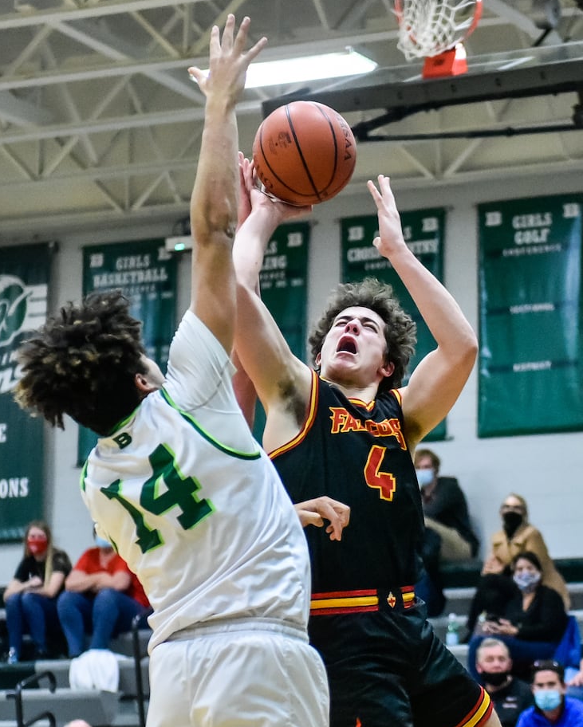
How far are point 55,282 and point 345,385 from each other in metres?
11.6

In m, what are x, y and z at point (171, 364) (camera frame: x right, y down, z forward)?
(-0.32, 0.00, 3.49)

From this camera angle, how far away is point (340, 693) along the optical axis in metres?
4.10

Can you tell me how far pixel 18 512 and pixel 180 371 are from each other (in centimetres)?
1223

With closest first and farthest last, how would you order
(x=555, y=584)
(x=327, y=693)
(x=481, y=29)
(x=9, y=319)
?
1. (x=327, y=693)
2. (x=555, y=584)
3. (x=481, y=29)
4. (x=9, y=319)

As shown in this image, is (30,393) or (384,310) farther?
(384,310)

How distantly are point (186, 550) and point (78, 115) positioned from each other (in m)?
11.2

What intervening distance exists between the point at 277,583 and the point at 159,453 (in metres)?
0.45

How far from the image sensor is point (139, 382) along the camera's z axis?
3.49 meters

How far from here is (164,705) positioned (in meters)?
3.34

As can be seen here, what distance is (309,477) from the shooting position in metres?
4.27

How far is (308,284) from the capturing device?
578 inches

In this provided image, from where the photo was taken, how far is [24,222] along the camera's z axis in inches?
628

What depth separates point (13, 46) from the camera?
1365 cm

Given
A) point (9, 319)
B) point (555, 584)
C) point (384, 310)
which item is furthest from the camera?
point (9, 319)

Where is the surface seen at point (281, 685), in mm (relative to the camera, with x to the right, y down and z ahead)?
(-24, 814, 3285)

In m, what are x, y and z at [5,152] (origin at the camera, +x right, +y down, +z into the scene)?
(-3.22, -2.38, 14.70)

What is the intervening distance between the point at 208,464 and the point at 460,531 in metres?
9.81

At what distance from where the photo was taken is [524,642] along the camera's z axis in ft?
33.4

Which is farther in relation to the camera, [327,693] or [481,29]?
[481,29]

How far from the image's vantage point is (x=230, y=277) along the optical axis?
3.48m

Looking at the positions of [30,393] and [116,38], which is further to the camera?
[116,38]

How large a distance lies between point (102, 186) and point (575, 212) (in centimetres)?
556
